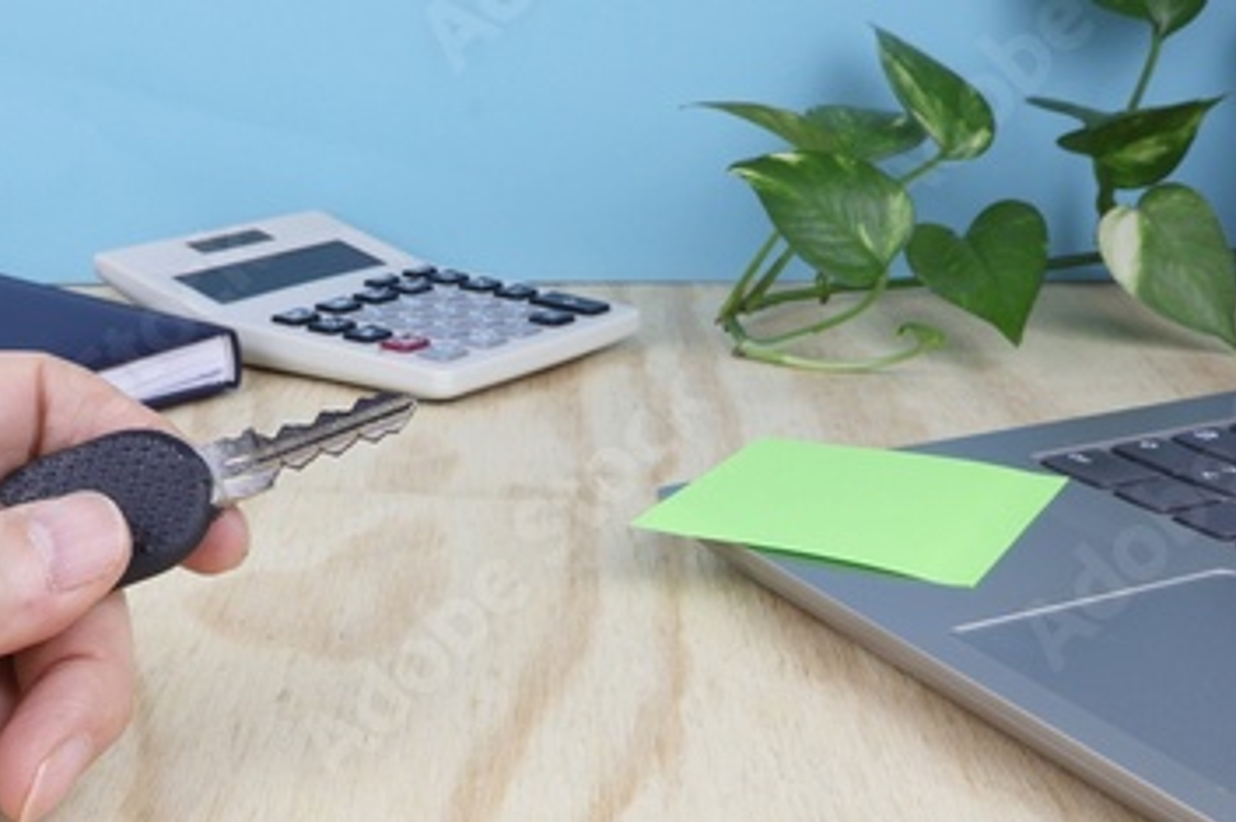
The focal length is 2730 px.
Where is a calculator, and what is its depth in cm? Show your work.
Position in the image: (362, 309)
Edges: (96, 260), (621, 337)
Size in the image = √((621 - 96)² + (337 - 260)²) = 531 px
Actual size ≈ 14.0 cm
Depth = focal length · actual size / size in the image = 2730 · 14.0 / 531 = 72.0 cm
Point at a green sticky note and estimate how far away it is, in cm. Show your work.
Position in the image: (863, 508)
Edges: (646, 512), (1041, 512)
Size in the image = 1041 - 646 = 395 px
Actual size ≈ 8.1 cm
Depth = focal length · actual size / size in the image = 2730 · 8.1 / 395 = 56.0 cm
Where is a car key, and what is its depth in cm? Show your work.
Position in the image: (194, 473)
Edges: (1, 501), (404, 424)
Size in the image = √((404 - 1)² + (501 - 424)²) = 410 px
Actual size ≈ 7.2 cm
Depth = focal length · actual size / size in the image = 2730 · 7.2 / 410 = 47.9 cm
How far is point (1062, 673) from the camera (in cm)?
48.5
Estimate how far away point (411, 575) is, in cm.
55.9
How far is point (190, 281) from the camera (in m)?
0.727
